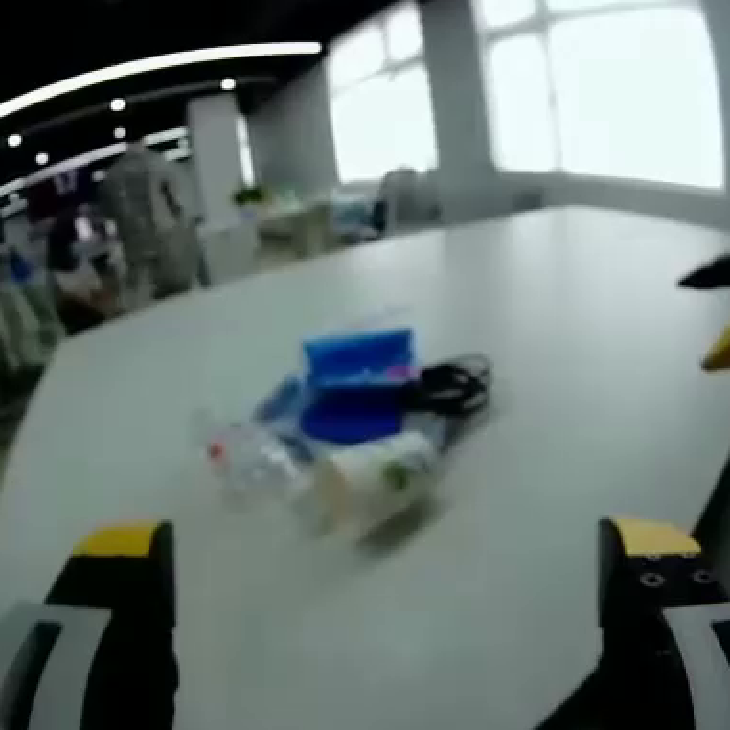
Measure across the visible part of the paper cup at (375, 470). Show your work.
Real size ≈ 5.8 cm
Edge pixels: (362, 444), (397, 515)
Apparent size = √((397 − 362)² + (515 − 444)²) = 79 px
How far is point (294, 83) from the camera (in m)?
4.486
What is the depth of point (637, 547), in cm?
8.2
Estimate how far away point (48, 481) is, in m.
0.362
